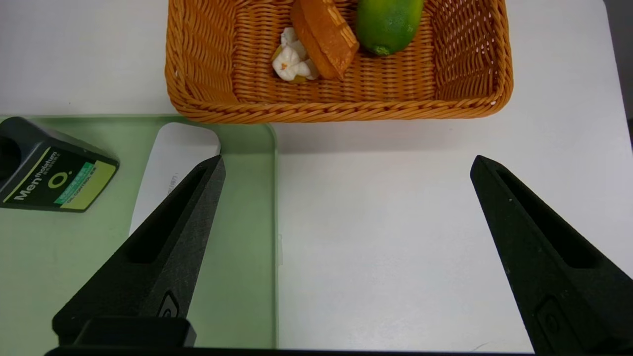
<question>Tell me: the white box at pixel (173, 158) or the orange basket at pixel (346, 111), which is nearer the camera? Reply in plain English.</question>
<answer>In the depth comparison of the white box at pixel (173, 158) and the orange basket at pixel (346, 111), the closer one is the orange basket.</answer>
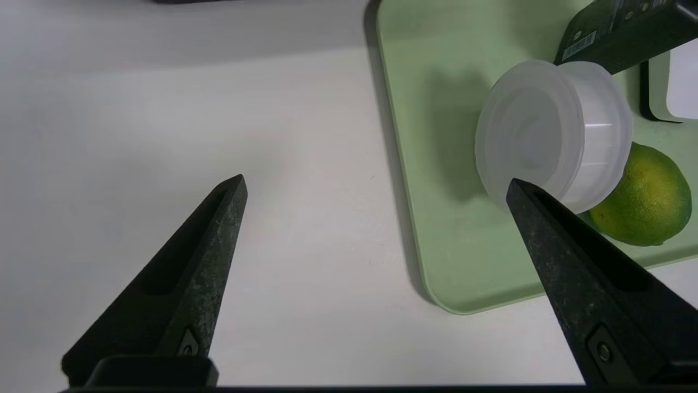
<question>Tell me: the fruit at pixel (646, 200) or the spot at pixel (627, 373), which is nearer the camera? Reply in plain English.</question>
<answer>In the depth comparison of the fruit at pixel (646, 200) and the spot at pixel (627, 373), the closer one is the spot at pixel (627, 373).</answer>
